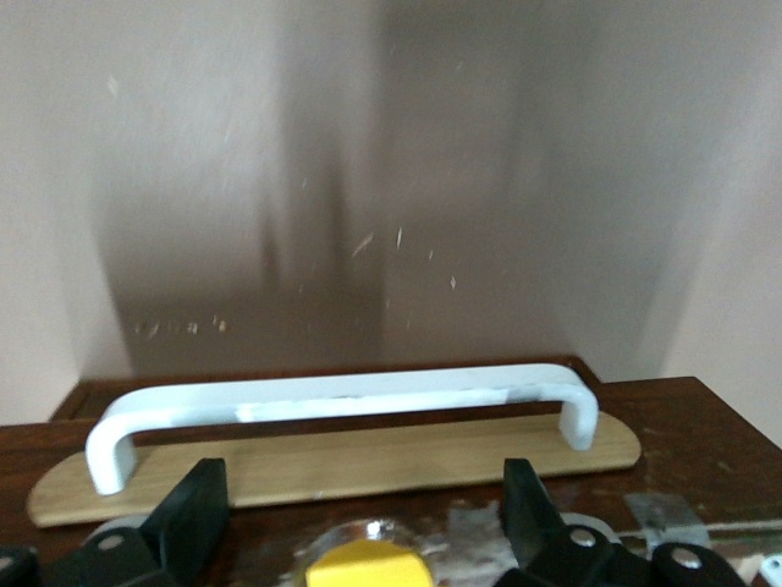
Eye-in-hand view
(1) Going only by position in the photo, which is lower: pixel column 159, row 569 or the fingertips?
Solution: pixel column 159, row 569
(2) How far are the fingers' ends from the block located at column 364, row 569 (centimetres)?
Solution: 3.9
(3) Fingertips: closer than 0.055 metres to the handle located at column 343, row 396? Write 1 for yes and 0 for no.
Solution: 1
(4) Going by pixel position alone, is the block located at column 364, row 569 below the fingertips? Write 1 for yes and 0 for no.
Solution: 1
